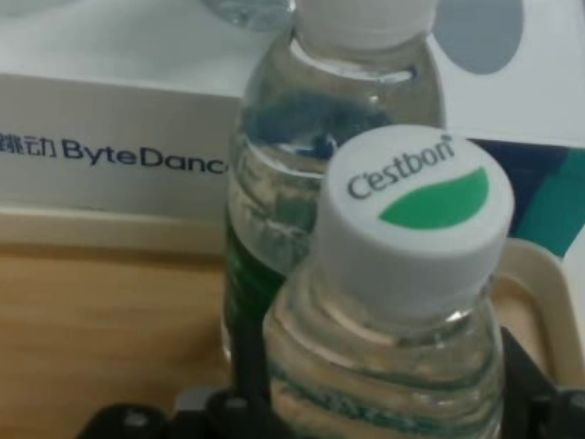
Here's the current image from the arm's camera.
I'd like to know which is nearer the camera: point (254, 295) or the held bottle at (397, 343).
the held bottle at (397, 343)

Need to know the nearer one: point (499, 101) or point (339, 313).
point (339, 313)

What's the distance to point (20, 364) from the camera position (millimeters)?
approx. 326 millimeters

